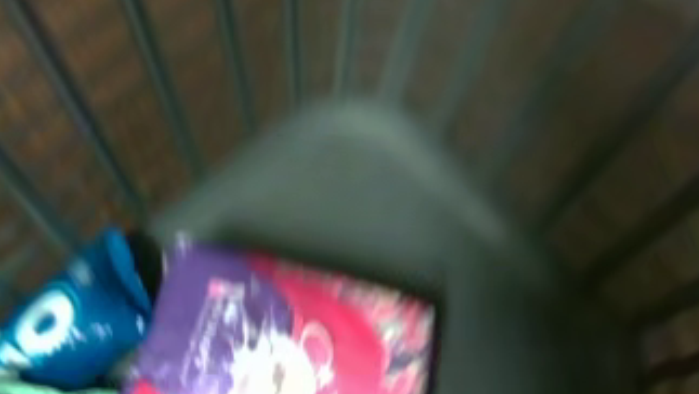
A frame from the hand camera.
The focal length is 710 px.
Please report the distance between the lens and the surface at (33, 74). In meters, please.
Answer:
Roughly 0.235 m
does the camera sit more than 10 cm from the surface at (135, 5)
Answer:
Yes
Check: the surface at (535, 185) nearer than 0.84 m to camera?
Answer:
Yes
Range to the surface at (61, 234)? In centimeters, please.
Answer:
Roughly 30.8 cm
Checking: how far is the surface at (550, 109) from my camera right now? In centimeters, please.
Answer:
Roughly 31.6 cm
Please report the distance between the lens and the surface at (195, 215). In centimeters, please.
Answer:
Roughly 37.3 cm
